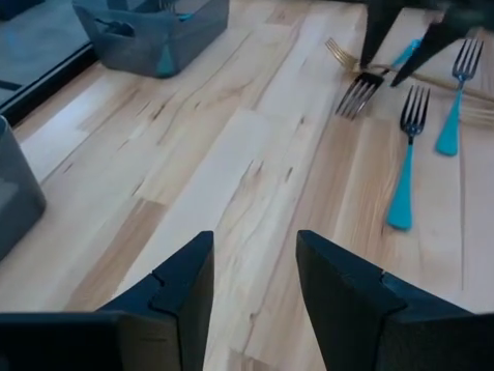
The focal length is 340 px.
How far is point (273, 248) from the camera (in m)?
0.25
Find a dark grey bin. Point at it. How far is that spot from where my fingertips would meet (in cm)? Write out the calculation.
Where the fingertips would meet: pixel (256, 246), depth ~ 11.0 cm
Dark grey bin: pixel (151, 33), depth ~ 37.6 cm
Ahead = object depth - fingertip depth = 37.6 - 11.0 = 26.6 cm
Right of the fingertips ~ -9.2 cm
Down from the fingertips ~ -19.2 cm
Total distance = sqrt(ahead**2 + right**2 + down**2) = sqrt(26.6**2 + (-9.2)**2 + (-19.2)**2) = 34.1 cm
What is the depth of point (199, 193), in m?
0.29
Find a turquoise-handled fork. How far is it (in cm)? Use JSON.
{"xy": [466, 61], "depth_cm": 39.7}
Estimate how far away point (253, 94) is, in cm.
38.3
